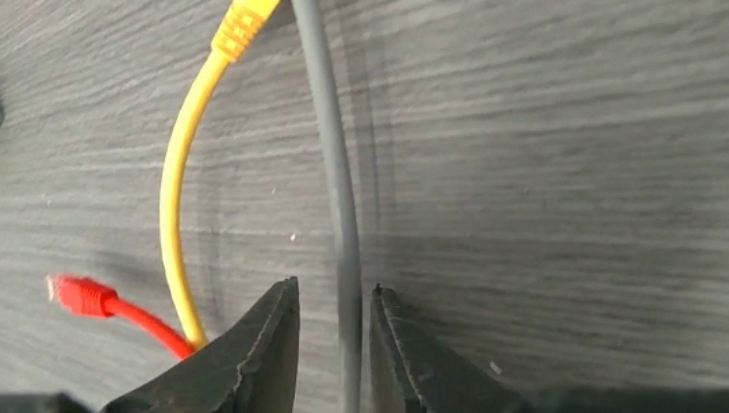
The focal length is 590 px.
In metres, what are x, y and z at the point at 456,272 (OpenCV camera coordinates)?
(0.021, 0.016, 0.138)

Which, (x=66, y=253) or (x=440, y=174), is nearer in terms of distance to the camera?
(x=440, y=174)

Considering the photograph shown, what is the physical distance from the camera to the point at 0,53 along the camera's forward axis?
0.300 m

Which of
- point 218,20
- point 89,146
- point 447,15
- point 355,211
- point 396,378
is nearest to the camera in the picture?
point 396,378

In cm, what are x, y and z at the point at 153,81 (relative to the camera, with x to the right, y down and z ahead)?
(-7.7, -4.5, 21.1)

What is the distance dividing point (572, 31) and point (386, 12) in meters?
0.046

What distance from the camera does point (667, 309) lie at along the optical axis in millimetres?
109

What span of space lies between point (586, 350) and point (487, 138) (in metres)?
0.049

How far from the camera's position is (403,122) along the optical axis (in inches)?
5.63

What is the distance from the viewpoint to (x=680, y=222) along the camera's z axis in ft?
0.350

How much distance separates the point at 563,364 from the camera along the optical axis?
12.3cm

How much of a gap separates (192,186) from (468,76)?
0.365 feet

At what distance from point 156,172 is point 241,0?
87mm

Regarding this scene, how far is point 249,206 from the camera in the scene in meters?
0.183

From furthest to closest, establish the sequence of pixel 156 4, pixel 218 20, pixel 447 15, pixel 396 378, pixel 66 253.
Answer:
pixel 66 253
pixel 156 4
pixel 218 20
pixel 447 15
pixel 396 378

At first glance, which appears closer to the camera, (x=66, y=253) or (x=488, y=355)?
(x=488, y=355)

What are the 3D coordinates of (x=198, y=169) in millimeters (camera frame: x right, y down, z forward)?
(-57, -12, 199)

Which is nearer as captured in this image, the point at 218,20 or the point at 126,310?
the point at 218,20

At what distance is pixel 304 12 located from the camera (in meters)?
0.143

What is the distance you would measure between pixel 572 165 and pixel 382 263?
0.054m

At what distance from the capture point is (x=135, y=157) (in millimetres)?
224

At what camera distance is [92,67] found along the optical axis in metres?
0.238

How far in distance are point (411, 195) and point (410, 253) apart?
0.014 m
